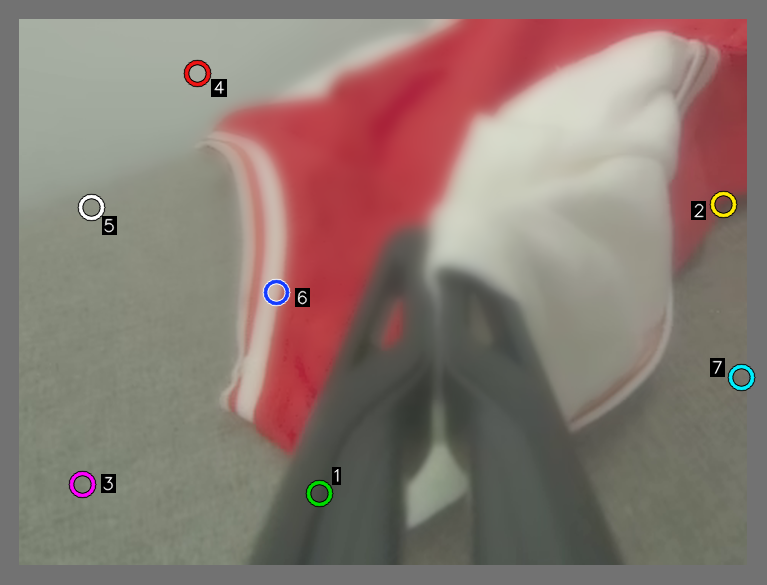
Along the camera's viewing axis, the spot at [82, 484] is 9.6 inches out.
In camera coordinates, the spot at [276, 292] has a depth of 10.2 inches.
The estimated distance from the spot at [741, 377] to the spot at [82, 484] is 7.8 inches.
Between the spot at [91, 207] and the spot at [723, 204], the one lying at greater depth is the spot at [91, 207].
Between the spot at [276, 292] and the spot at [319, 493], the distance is 7.5 inches.
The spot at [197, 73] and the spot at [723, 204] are 15.0 inches apart.
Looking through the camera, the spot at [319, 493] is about 2.8 inches away.
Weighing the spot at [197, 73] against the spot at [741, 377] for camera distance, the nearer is the spot at [741, 377].
